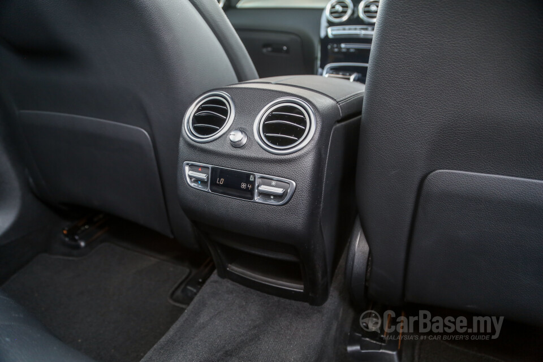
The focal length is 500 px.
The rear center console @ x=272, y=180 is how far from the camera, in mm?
664mm, roughly.
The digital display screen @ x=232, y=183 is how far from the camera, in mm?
Looks like 692mm.
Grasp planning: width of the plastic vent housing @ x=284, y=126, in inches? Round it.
My estimate is 3in.
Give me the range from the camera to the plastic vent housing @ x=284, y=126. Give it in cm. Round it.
Close to 66cm.
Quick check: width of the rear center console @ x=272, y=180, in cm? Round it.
Maybe 25cm.
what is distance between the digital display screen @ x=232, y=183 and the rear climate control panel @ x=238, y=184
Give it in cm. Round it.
Just about 1cm.
